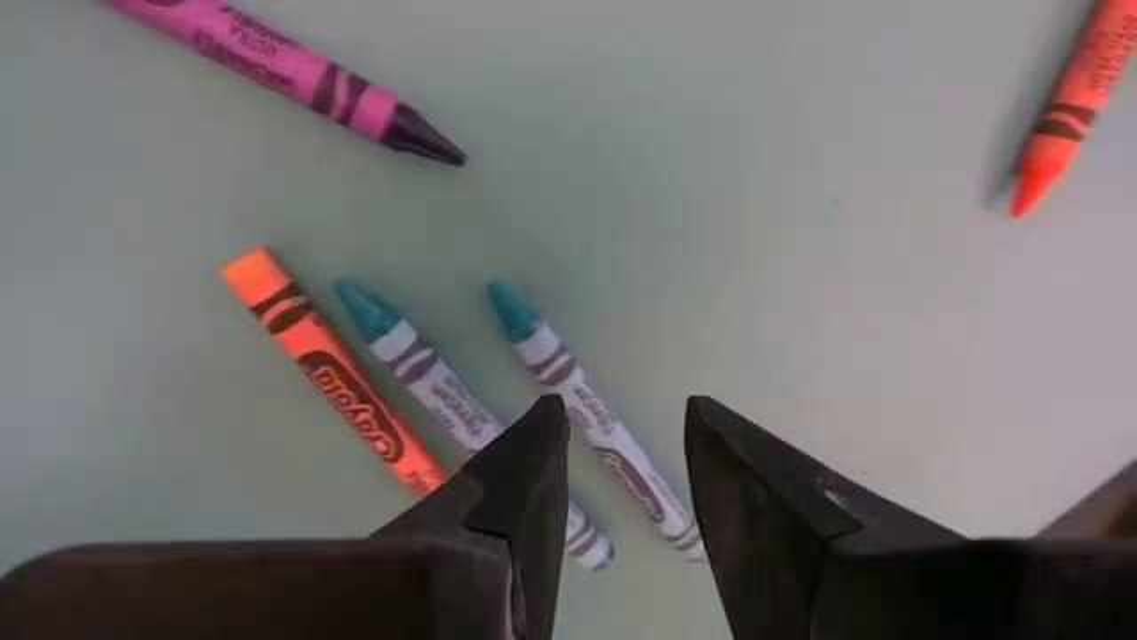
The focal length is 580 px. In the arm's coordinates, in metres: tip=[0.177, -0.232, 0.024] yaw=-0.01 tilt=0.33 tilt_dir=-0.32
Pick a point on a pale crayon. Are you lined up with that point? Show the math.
Pale crayon: at (555, 367)
Where the gripper would land: (610, 402)
Offset right in the image ~ -0.010 m
Offset up in the image ~ 0.009 m
Image right, in the arm's axes = (cos(yaw), sin(yaw)) = (cos(-0.01), sin(-0.01)) = (1.000, -0.010)
Image up, in the arm's axes = (-sin(yaw), cos(yaw)) = (0.010, 1.000)
Move = offset right * image right + offset up * image up = -0.010 * (1.000, -0.010) + 0.009 * (0.010, 1.000) = (-0.010, 0.009) m
Goal = tip + move = (0.177, -0.232) + (-0.010, 0.009) = (0.167, -0.223) m
Distance to move = sqrt((-0.010)**2 + 0.009**2) = 0.013 m
Lined up (within 0.02 m)? 0.013 < 0.02, so yes
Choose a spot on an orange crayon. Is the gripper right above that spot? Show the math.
Orange crayon: at (270, 294)
Where the gripper would land: (610, 402)
Offset right in the image ~ -0.057 m
Offset up in the image ~ 0.029 m
Image right, in the arm's axes = (cos(yaw), sin(yaw)) = (cos(-0.01), sin(-0.01)) = (1.000, -0.010)
Image up, in the arm's axes = (-sin(yaw), cos(yaw)) = (0.010, 1.000)
Move = offset right * image right + offset up * image up = -0.057 * (1.000, -0.010) + 0.029 * (0.010, 1.000) = (-0.057, 0.030) m
Goal = tip + move = (0.177, -0.232) + (-0.057, 0.030) = (0.120, -0.202) m
Distance to move = sqrt((-0.057)**2 + 0.030**2) = 0.064 m
Lined up (within 0.02 m)? 0.064 >= 0.02, so no
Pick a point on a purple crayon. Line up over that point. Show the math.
Purple crayon: at (270, 59)
Where the gripper would land: (610, 402)
Offset right in the image ~ -0.051 m
Offset up in the image ~ 0.064 m
Image right, in the arm's axes = (cos(yaw), sin(yaw)) = (cos(-0.01), sin(-0.01)) = (1.000, -0.010)
Image up, in the arm's axes = (-sin(yaw), cos(yaw)) = (0.010, 1.000)
Move = offset right * image right + offset up * image up = -0.051 * (1.000, -0.010) + 0.064 * (0.010, 1.000) = (-0.050, 0.065) m
Goal = tip + move = (0.177, -0.232) + (-0.050, 0.065) = (0.127, -0.167) m
Distance to move = sqrt((-0.050)**2 + 0.065**2) = 0.082 m
Already lined up (within 0.02 m)? 0.082 >= 0.02, so no
